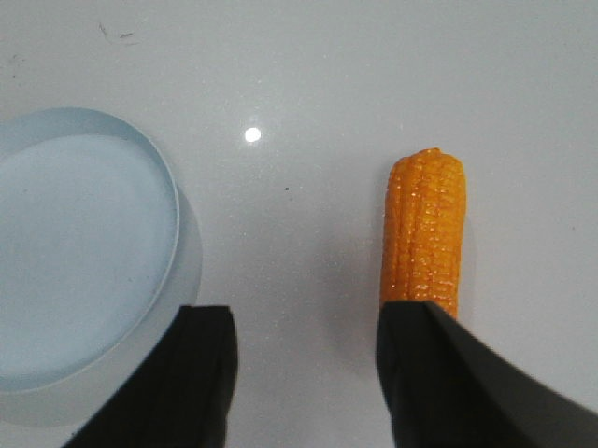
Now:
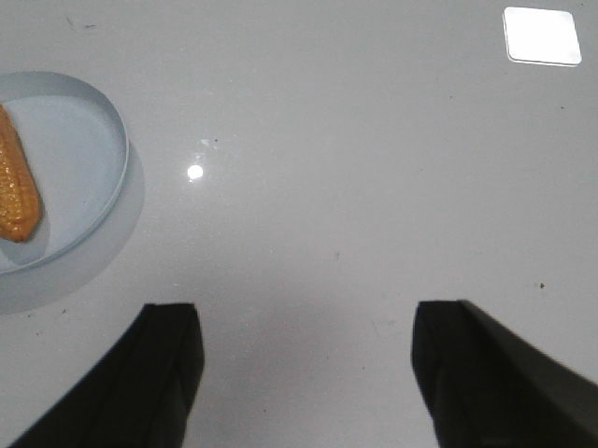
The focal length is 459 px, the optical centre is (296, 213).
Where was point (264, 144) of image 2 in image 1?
[350, 193]
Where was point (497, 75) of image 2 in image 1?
out of view
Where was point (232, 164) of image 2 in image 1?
[308, 224]
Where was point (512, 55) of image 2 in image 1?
out of view
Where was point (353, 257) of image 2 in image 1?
hidden
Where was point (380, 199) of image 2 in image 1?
[514, 274]
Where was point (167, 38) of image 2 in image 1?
[220, 48]
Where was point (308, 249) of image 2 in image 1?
hidden
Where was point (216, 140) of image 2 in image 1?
[286, 189]
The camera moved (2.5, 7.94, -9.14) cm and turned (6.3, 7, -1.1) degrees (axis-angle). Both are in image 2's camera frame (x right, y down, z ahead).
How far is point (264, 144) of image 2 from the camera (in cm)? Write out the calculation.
In image 1: (350, 193)
Lens distortion: small
Without the rotation = (350, 193) rotated by (-6.3, -7, 1.1) degrees = (294, 244)
Parallax in y = 244 - 144 = 100 px
Pixels from centre = 244 - 213 = 31 px
Depth = (focal length × move down - pixels from centre × move ahead) / parallax = (459 × 7.94 - 31 × (-9.14)) / 100 = (3644.46 - (-283.34)) / 100 = 3927.8 / 100 = 39.3 cm
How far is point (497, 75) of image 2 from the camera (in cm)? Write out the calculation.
In image 1: out of view, so can't triangulate
Depth by eye ≈ 42.9 cm
